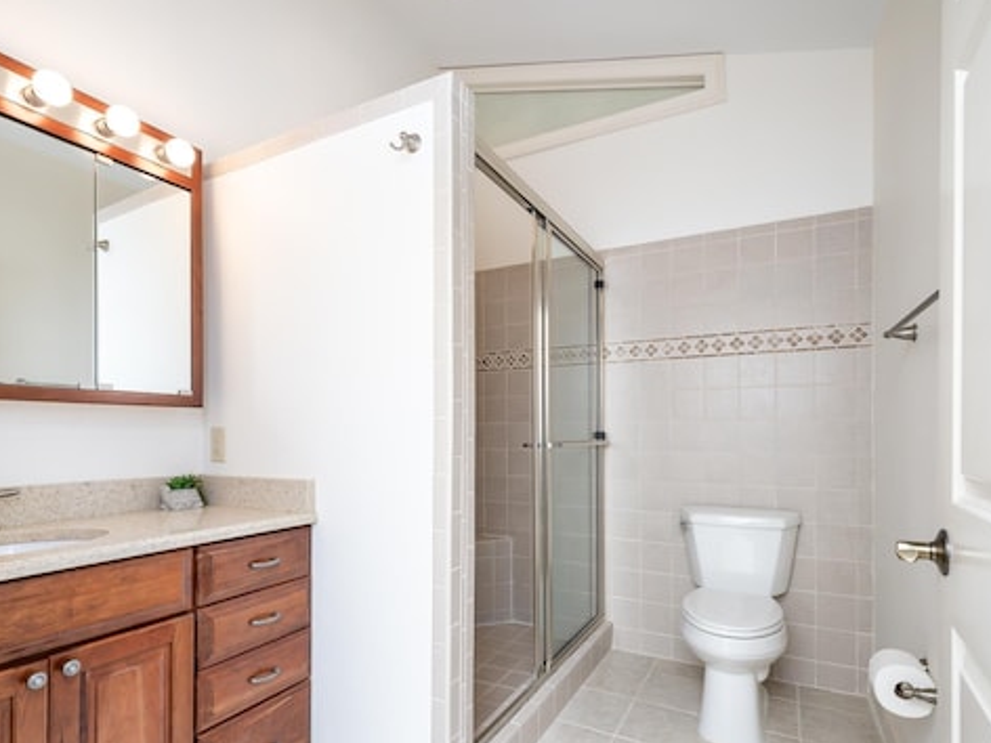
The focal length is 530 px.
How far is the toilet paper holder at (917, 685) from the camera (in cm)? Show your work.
Edges: (912, 658), (912, 703)
Physical size ≈ 7.6 cm
Apparent size = 703 − 658 = 45 px
Depth = focal length × physical size ÷ apparent size = 530 × 7.6 ÷ 45 = 89.5 cm
